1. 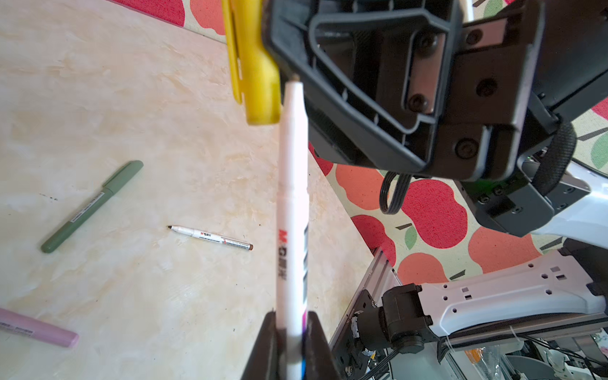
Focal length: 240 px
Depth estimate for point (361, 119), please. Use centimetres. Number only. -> 8.4
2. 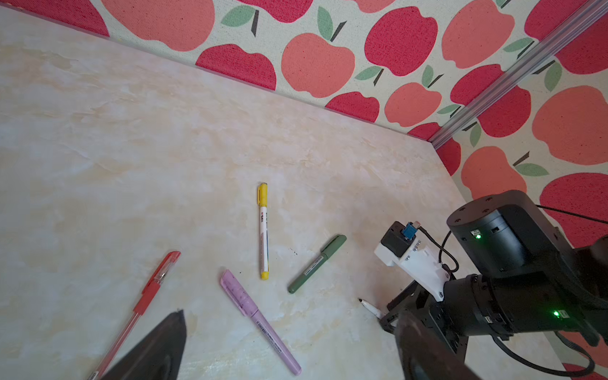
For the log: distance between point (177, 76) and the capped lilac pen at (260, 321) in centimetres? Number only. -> 41.6
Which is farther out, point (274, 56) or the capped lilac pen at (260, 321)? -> point (274, 56)
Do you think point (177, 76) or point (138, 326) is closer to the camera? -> point (138, 326)
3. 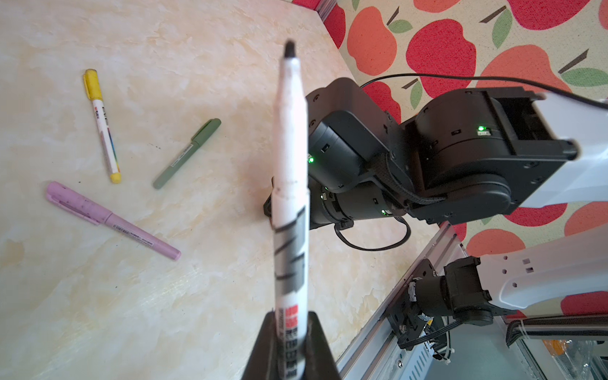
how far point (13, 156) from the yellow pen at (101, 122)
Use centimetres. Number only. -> 8.0
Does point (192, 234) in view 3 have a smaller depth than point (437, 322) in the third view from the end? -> Yes
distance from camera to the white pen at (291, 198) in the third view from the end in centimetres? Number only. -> 6.9
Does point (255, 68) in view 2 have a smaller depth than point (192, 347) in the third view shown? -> No
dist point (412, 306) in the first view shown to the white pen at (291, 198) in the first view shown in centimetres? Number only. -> 42.5
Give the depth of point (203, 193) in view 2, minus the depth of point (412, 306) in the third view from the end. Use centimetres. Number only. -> -7.3
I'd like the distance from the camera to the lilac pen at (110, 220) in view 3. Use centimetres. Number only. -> 23.7
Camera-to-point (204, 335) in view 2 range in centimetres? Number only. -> 25.8
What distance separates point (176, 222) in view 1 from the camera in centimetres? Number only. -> 32.6
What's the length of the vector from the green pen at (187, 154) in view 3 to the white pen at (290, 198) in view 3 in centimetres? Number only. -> 29.9
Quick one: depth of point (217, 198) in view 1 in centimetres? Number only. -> 39.6
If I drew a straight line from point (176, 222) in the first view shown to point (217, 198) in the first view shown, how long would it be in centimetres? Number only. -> 8.2
